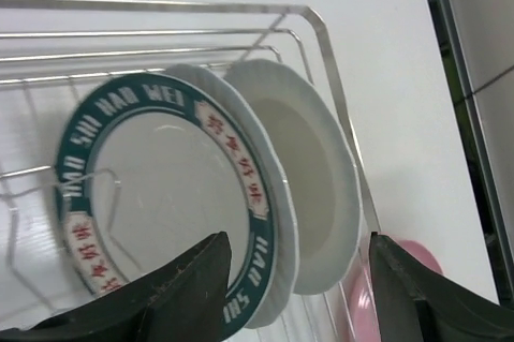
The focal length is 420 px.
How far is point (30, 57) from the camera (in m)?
0.309
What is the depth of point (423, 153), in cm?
63.7
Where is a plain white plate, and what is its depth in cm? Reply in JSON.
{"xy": [306, 135], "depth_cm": 27.7}
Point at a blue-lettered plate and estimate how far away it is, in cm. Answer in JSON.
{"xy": [163, 151], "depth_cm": 26.7}
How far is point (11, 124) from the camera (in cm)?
29.8
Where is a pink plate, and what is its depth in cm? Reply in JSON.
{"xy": [363, 316], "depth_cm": 50.8}
